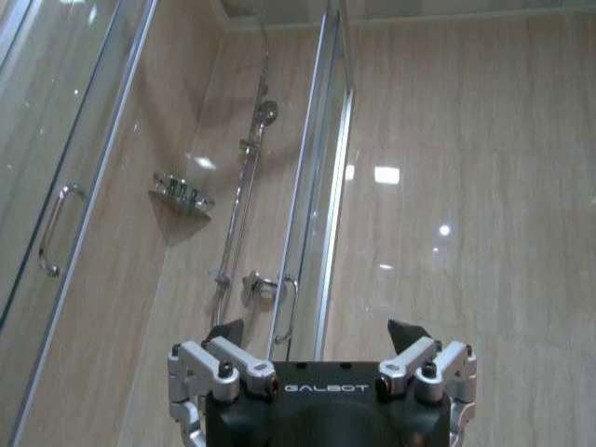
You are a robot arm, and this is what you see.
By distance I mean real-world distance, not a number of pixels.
The straight-line distance between the spot at pixel (458,254) and the spot at pixel (521,22) is 97 centimeters.
Between the spot at pixel (105,255) and the spot at pixel (521,22), the one more in the foreground is the spot at pixel (105,255).
In camera coordinates, the spot at pixel (458,254) has a depth of 127 centimeters.
